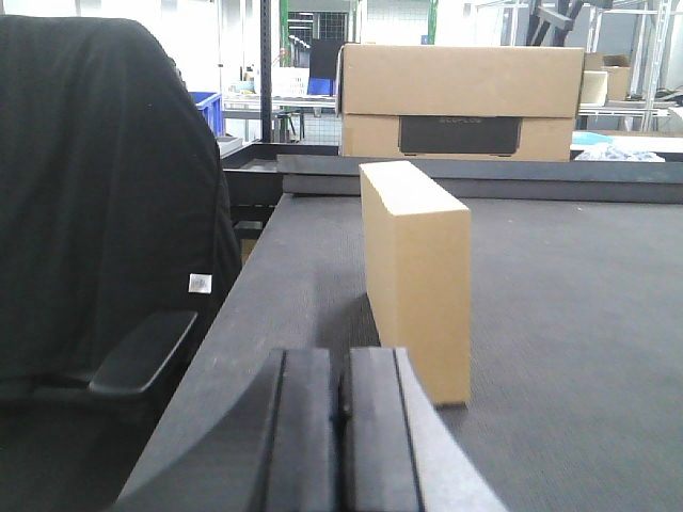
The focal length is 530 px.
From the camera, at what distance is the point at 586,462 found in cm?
33.5

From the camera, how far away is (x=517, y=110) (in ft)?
3.384

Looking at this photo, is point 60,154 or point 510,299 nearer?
point 510,299

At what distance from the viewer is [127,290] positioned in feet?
2.778

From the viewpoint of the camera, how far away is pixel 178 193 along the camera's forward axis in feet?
2.869

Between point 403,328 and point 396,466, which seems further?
point 403,328

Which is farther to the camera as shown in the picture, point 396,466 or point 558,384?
point 558,384

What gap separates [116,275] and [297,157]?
15.55 inches

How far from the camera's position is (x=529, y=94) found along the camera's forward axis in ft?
3.359

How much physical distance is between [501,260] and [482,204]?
1.068 ft

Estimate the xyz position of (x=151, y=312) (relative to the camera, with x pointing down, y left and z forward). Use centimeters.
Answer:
(12.8, 28.6, 85.1)

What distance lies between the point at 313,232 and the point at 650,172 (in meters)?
0.687

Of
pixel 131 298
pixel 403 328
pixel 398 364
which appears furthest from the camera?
pixel 131 298

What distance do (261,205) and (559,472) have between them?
1.225 metres

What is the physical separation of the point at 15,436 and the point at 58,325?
194 millimetres

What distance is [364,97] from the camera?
1014mm

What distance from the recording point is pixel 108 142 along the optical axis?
853mm

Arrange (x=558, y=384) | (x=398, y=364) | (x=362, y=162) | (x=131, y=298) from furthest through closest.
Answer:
1. (x=362, y=162)
2. (x=131, y=298)
3. (x=558, y=384)
4. (x=398, y=364)

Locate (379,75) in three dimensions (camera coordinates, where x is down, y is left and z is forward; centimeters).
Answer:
(-29.9, -9.5, 100.3)

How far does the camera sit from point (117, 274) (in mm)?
846

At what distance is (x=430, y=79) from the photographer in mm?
1009

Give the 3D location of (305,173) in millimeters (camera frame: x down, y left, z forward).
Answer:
(-116, 46, 1034)

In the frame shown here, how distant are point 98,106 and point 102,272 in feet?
0.876
